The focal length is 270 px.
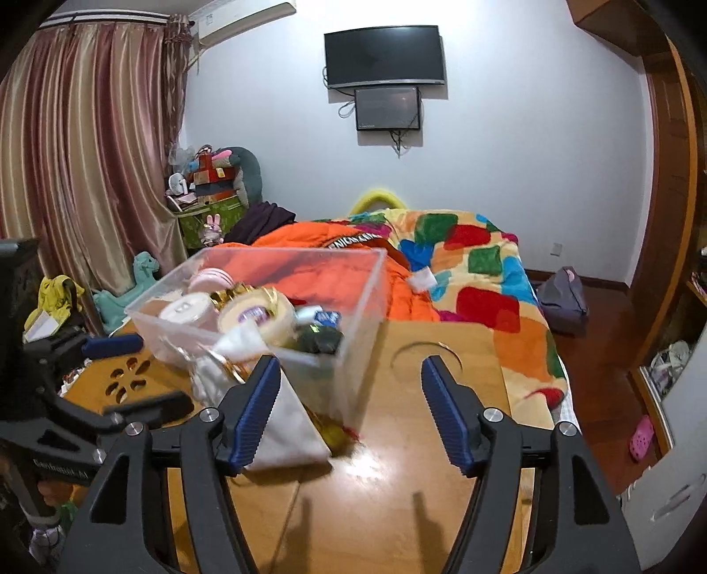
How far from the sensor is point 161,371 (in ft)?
0.811

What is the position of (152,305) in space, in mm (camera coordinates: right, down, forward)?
(-231, 14, 263)

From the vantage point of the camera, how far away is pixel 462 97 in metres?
1.231

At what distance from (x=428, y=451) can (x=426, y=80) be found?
5.759 ft

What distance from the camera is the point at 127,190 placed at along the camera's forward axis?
1.318 m

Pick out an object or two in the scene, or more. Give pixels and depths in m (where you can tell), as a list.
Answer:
- purple label (256, 316)
- wooden table (398, 486): 0.152 m
- colourful quilt (477, 265): 0.658 m
- white cloth pouch (283, 428): 0.152 m
- clear plastic box (354, 309)

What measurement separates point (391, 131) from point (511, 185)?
0.841 metres

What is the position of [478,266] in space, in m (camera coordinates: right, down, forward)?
(0.341, -0.070, 0.654)

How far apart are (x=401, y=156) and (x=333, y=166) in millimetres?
455

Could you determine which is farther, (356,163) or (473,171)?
(356,163)

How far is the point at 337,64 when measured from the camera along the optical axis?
1262 millimetres

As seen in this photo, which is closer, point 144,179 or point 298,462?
point 298,462

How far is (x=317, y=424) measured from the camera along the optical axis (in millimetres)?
193

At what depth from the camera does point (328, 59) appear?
1.253 metres

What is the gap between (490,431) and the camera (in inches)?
2.61

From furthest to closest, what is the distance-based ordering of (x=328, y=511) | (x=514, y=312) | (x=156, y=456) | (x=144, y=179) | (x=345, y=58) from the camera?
(x=144, y=179) > (x=345, y=58) > (x=514, y=312) > (x=328, y=511) > (x=156, y=456)

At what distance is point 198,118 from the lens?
1.671 meters

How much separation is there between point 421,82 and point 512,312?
146.2cm
